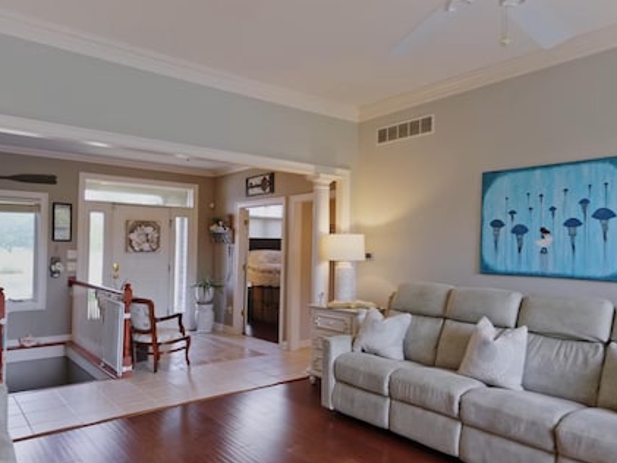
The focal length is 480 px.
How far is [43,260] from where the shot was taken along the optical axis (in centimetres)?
675

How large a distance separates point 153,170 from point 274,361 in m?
3.74

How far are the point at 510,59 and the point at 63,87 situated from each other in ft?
11.6

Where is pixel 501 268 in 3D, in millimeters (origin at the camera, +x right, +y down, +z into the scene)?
(1635, 316, 3926)

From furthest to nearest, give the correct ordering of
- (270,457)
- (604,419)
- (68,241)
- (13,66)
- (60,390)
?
1. (68,241)
2. (60,390)
3. (13,66)
4. (270,457)
5. (604,419)

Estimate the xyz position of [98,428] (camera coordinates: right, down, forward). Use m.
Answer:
(-1.52, 1.44, 3.56)

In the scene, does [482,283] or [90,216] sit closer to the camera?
[482,283]

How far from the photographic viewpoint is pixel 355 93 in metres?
4.90

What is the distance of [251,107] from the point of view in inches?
187

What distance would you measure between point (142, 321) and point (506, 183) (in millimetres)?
3942

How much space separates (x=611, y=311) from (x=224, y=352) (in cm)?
454

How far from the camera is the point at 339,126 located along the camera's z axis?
17.6 feet

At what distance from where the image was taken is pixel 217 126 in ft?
14.9

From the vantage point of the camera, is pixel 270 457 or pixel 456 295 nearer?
pixel 270 457

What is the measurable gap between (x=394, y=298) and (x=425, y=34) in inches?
93.5

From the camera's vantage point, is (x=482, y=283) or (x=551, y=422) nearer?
(x=551, y=422)

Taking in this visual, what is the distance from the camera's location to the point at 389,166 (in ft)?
16.7

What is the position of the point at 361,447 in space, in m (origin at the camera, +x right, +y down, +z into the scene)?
(0.36, 1.47, 3.20)

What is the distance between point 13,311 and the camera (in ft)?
21.6

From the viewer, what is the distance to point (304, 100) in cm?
504

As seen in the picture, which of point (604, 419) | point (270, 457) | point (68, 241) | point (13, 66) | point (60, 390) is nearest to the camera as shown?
point (604, 419)

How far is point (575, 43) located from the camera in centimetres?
349

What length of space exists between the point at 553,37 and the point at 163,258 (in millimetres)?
6476
